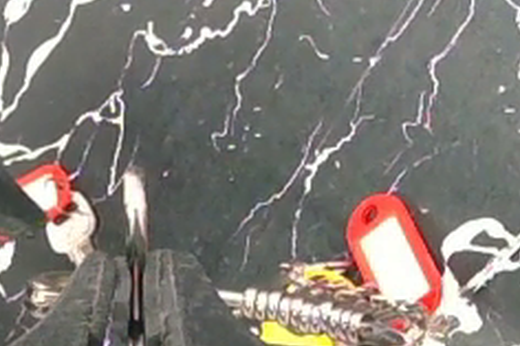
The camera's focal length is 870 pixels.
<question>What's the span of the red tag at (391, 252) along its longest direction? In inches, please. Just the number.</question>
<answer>1.4</answer>
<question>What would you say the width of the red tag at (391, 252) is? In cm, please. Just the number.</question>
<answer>2.3</answer>
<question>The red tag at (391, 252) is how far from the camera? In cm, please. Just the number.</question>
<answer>27.7</answer>
